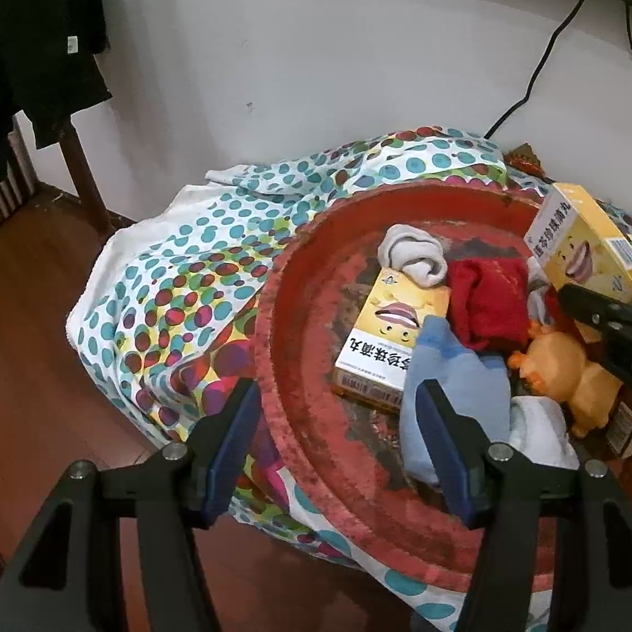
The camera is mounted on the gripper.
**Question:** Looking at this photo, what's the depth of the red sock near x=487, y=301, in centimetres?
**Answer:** approx. 18.8 centimetres

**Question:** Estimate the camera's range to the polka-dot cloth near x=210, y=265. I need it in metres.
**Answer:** approx. 0.410 metres

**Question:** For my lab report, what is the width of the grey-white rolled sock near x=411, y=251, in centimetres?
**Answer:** approx. 5.0 centimetres

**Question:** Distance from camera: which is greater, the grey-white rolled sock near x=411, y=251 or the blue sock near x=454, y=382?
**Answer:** the grey-white rolled sock

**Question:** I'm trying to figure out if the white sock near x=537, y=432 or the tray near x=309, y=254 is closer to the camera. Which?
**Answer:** the white sock

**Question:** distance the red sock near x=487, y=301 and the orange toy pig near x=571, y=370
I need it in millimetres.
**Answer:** approx. 70 millimetres

